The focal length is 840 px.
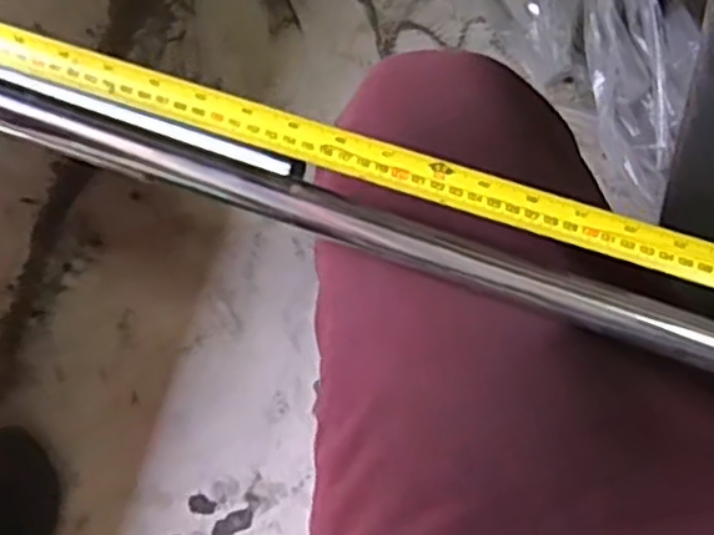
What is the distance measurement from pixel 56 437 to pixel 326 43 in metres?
0.59

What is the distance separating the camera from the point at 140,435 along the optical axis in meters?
1.12

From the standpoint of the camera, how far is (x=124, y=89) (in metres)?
0.46

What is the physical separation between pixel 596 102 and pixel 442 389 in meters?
0.70

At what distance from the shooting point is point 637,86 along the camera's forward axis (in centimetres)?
99.8

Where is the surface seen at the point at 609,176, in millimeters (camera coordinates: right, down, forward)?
(320, -115, 1027)

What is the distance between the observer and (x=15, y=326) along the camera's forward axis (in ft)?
3.77

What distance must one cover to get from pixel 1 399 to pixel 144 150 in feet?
2.49

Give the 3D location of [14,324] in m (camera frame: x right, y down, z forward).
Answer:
(-0.411, 0.066, 1.147)

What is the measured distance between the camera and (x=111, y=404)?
1.13 metres

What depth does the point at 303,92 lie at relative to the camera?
112.8 cm

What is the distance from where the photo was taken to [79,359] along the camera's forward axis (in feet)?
3.77

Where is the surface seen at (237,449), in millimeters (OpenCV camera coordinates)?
(-135, 217, 1082)

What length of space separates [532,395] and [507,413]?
0.01 meters

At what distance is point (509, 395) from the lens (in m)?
0.43

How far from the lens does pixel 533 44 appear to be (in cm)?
106.8

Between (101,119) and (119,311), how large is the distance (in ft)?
2.33

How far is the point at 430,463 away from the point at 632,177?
639 millimetres
